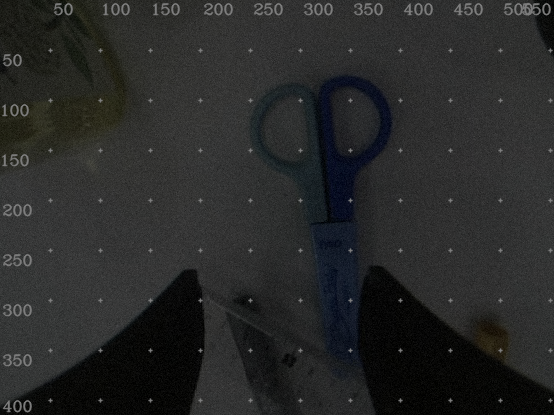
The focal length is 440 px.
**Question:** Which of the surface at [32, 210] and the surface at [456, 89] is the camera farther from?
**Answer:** the surface at [32, 210]

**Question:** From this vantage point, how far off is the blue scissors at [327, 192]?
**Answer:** 175 mm

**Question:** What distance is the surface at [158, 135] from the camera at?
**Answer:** 181 mm

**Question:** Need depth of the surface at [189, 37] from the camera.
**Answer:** 170 mm

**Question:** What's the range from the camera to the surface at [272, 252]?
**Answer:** 187 mm

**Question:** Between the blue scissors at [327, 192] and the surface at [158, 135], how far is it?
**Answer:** 73 mm

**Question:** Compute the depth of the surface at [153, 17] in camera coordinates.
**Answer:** 170 mm

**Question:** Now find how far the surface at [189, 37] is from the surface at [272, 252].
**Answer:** 92 mm

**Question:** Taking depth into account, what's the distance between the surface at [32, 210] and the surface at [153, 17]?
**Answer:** 100 mm

